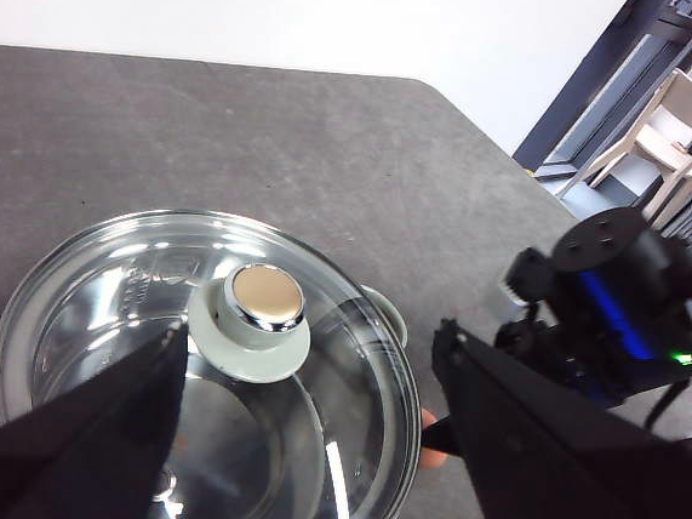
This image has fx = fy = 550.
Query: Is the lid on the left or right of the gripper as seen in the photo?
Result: left
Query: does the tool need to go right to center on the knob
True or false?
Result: False.
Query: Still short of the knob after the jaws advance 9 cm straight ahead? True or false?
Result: True.
